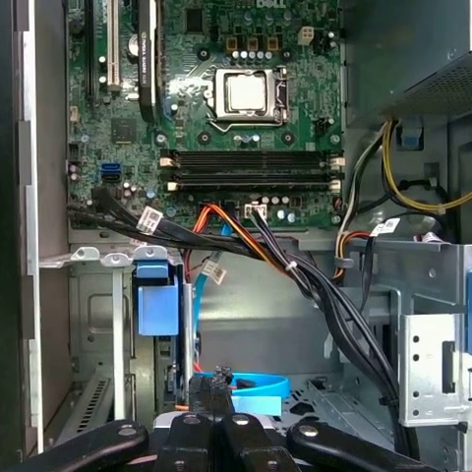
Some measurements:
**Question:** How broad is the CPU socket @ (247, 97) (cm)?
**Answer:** The physical width of the CPU socket @ (247, 97) comes out to 5.0 cm.

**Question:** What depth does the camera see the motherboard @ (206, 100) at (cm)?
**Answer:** The motherboard @ (206, 100) lies at roughly 34.4 cm from the camera.

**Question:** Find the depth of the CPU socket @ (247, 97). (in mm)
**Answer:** From the lens, the CPU socket @ (247, 97) is about 342 mm away.

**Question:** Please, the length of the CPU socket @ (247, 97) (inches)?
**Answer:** Along its longest axis, the CPU socket @ (247, 97) measures 2.8 in.

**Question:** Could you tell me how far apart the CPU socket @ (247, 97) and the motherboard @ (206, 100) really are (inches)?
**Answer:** distance from the CPU socket @ (247, 97) to the motherboard @ (206, 100) is roughly 1.4 in

